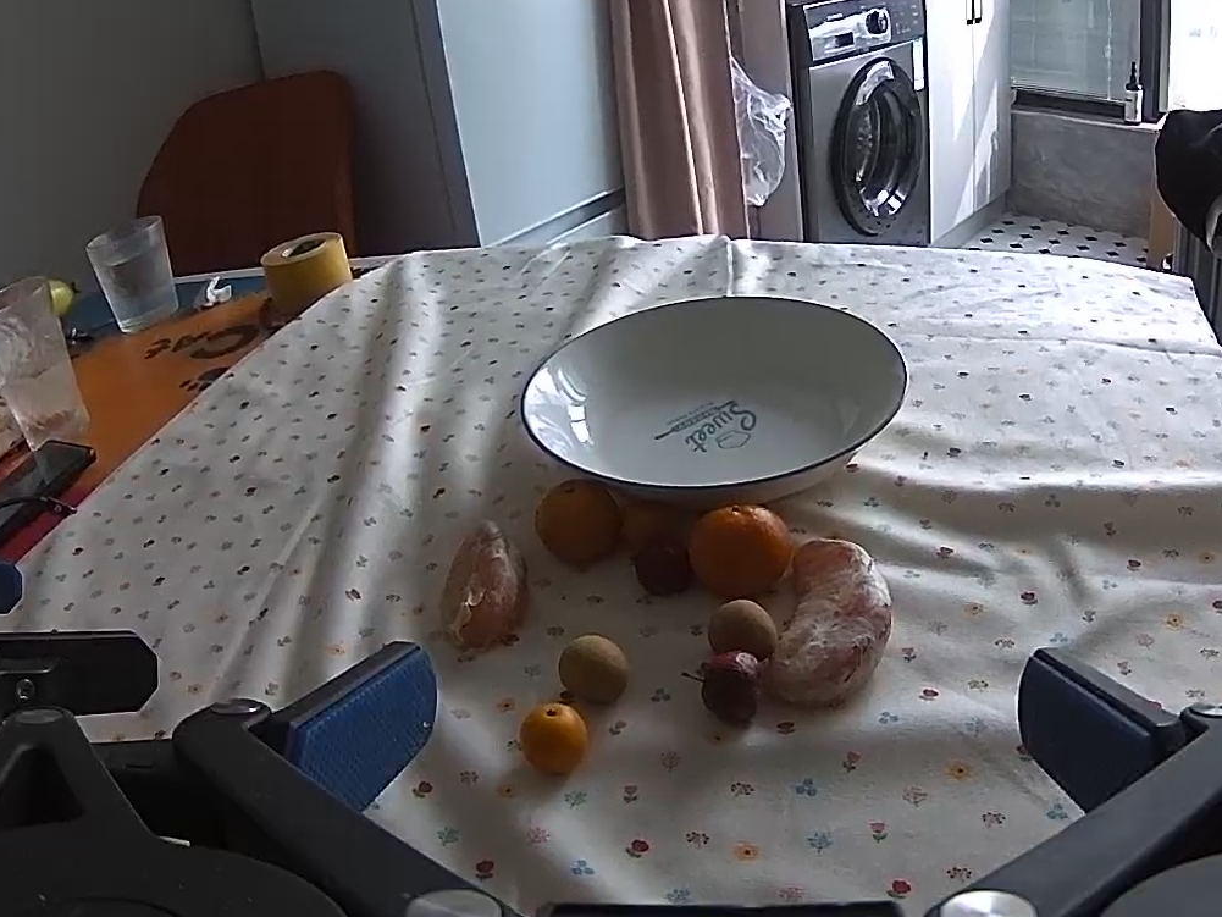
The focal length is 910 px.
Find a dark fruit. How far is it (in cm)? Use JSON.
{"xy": [728, 677], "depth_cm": 32.6}
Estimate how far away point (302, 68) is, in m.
1.318
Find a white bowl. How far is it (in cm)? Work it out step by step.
Position in the image: (734, 396)
Endpoints: (523, 414), (904, 389)
Size in the image = √((904 - 523)² + (414 - 389)²) = 382 px
Physical size ≈ 20.0 cm
Depth = focal length · physical size / size in the image = 910 · 20.0 / 382 = 47.6 cm
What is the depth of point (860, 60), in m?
1.941
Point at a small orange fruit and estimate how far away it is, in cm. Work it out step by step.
Position in the image: (578, 523)
Endpoints: (560, 484), (598, 560)
Size in the image = √((598 - 560)² + (560 - 484)²) = 85 px
Physical size ≈ 3.9 cm
Depth = focal length · physical size / size in the image = 910 · 3.9 / 85 = 41.8 cm
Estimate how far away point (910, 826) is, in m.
0.284
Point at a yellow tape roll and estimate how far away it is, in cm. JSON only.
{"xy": [300, 269], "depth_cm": 73.1}
